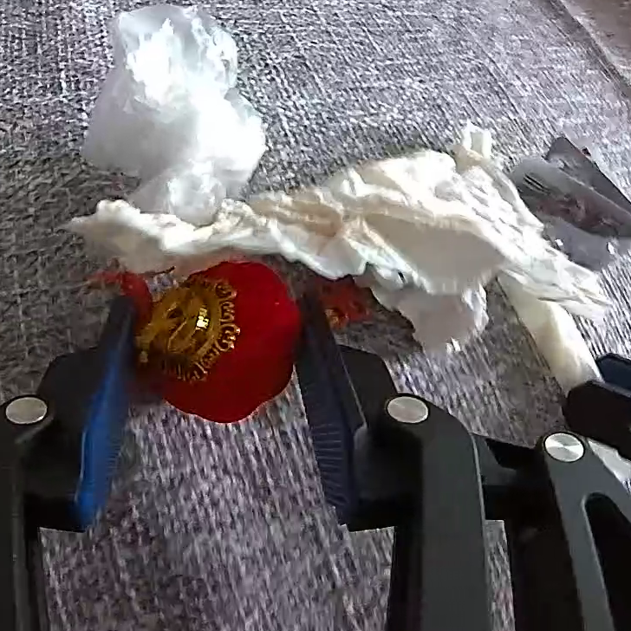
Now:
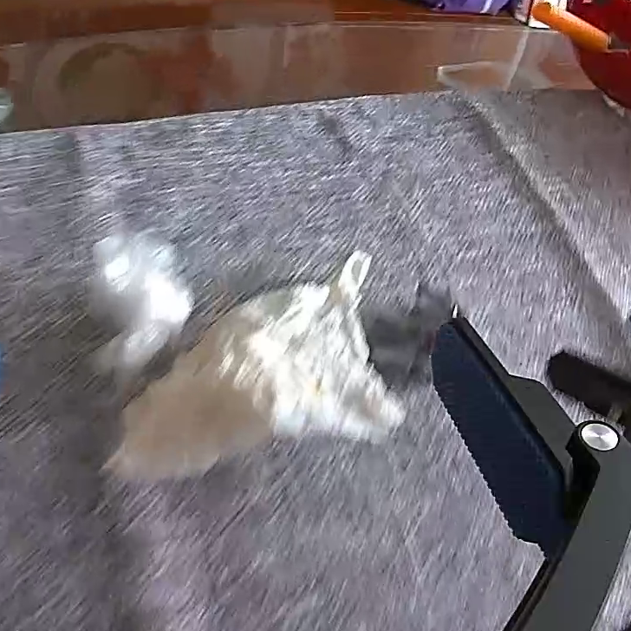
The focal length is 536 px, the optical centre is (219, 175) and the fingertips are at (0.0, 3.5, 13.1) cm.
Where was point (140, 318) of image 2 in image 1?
[187, 152]
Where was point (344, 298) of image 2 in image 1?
[480, 161]
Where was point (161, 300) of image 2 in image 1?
[217, 127]
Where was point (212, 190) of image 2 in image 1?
[251, 11]
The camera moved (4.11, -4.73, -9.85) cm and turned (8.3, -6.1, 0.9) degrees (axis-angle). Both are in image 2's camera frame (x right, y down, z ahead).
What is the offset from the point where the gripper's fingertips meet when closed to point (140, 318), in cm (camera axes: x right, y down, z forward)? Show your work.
In image 1: (187, 152)
Lens distortion: small
Without the rotation = (187, 152) rotated by (-8.3, 6.1, -0.9) degrees = (244, 230)
Parallax in x = 244 - 140 = 104 px
Pixels from centre = 244 - 219 = 25 px
Depth = (focal length * move right - pixels from centre * move ahead) / parallax = (536 * 4.11 - 25 * (-9.85)) / 104 = (2202.96 - (-246.25)) / 104 = 2449.21 / 104 = 23.6 cm
Right of the camera: about -3.6 cm
Down from the camera: about 6.5 cm
Offset = (right, down, depth) - fingertips = (-3.6, 6.5, 23.6) - (0.0, 3.5, 13.1) = (-3.6, 3.0, 10.5) cm
Between the fingers? no
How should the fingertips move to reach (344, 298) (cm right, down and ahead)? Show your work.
In image 1: (480, 161)
Lens distortion: noticeable, but triangulation still works here
Without the rotation = (480, 161) rotated by (-8.3, 6.1, -0.9) degrees = (557, 236)
Parallax in x = 557 - 344 = 213 px
Pixels from centre = 557 - 219 = 338 px
Depth = (focal length * move right - pixels from centre * move ahead) / parallax = (536 * 4.11 - 338 * (-9.85)) / 213 = (2202.96 - (-3329.3)) / 213 = 5532.26 / 213 = 26.0 cm
Right of the camera: about 6.3 cm
Down from the camera: about 6.2 cm
Offset = (right, down, depth) - fingertips = (6.3, 6.2, 26.0) - (0.0, 3.5, 13.1) = (6.3, 2.7, 12.9) cm
Between the fingers? no
